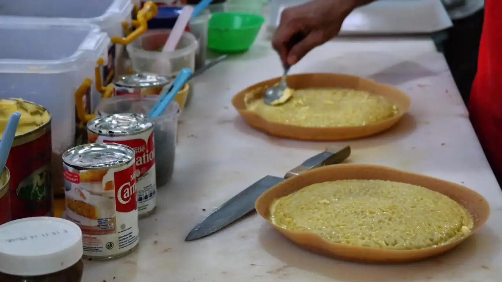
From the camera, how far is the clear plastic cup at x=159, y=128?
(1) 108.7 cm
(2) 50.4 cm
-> 1
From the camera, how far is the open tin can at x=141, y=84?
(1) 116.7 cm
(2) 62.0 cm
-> 1
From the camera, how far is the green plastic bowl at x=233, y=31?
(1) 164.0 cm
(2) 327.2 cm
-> 1
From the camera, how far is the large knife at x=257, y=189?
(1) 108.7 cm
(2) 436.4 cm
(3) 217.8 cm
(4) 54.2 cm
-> 1
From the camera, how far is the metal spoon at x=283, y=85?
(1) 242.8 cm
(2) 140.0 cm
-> 2
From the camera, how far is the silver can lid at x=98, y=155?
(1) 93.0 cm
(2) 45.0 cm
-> 1
